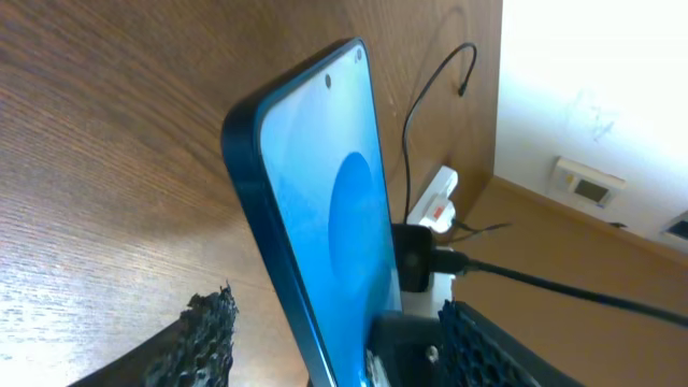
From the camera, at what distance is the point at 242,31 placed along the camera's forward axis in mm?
215

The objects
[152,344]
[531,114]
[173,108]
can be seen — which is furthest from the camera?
[531,114]

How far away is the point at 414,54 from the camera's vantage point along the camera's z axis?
0.38 m

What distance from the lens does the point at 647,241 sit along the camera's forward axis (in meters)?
0.79

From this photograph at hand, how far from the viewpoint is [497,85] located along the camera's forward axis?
0.64 m

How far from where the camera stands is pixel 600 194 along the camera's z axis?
2.366 ft

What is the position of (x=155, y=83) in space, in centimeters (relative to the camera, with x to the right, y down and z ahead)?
(-10.4, -6.1, 19.0)

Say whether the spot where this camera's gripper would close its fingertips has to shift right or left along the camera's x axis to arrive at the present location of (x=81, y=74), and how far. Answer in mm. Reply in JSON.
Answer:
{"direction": "left", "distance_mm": 123}

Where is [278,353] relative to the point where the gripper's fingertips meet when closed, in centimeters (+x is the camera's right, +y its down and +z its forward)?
(-8.6, 17.5, 36.3)

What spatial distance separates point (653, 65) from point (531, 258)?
54.9 cm

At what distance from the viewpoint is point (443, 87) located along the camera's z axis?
0.47 metres

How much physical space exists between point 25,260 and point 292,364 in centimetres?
41.0

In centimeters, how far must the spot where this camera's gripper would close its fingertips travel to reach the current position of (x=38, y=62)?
16.9

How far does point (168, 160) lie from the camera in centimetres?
21.6

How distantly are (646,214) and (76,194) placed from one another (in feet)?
3.04

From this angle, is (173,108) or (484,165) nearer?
(173,108)

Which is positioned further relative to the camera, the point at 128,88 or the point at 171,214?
the point at 171,214

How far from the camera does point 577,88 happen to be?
54.0cm

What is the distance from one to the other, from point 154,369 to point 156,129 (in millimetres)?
173

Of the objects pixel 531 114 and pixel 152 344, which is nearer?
pixel 152 344

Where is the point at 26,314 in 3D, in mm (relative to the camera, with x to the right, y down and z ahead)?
(-178, 67, 193)

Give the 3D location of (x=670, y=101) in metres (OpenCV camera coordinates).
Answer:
(0.436, -0.124, 0.463)

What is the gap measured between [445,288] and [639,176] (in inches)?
24.41

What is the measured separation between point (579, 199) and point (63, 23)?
931mm

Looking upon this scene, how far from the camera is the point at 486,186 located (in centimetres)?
98.5

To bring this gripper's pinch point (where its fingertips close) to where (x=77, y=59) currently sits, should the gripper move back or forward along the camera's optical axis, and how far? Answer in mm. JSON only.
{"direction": "forward", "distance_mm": 64}

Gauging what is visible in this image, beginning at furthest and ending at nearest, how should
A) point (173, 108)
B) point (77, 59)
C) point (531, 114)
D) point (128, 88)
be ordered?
point (531, 114) → point (173, 108) → point (128, 88) → point (77, 59)
